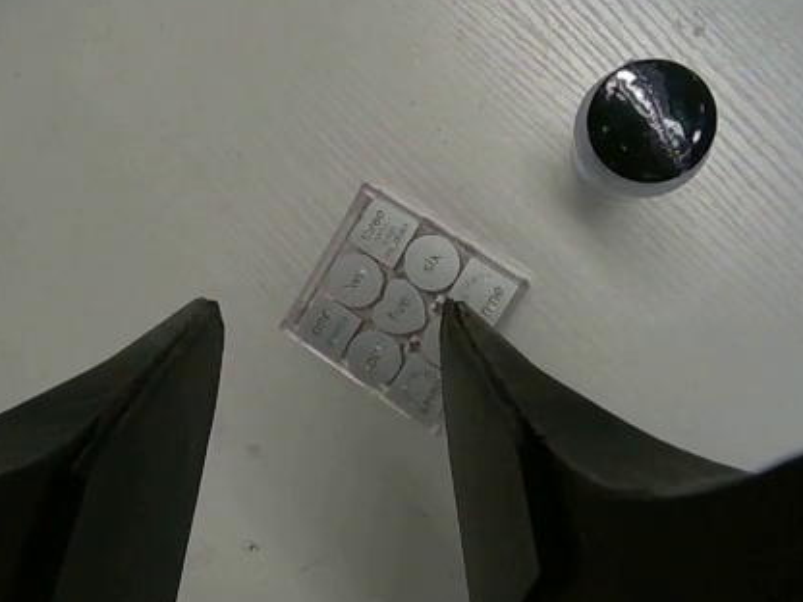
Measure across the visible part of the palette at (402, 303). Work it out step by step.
Actual size ≈ 6.4 cm
Edges: (354, 379), (448, 233)
Apparent size = √((448 - 354)² + (379 - 233)²) = 174 px
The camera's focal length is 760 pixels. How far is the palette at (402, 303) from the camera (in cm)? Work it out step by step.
Depth = focal length · actual size / apparent size = 760 · 6.4 / 174 = 28.0 cm
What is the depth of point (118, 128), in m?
0.315
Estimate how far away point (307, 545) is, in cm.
29.6
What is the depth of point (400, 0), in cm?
28.3
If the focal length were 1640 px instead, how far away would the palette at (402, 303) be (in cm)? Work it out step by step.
Depth = focal length · actual size / apparent size = 1640 · 6.4 / 174 = 60.3 cm
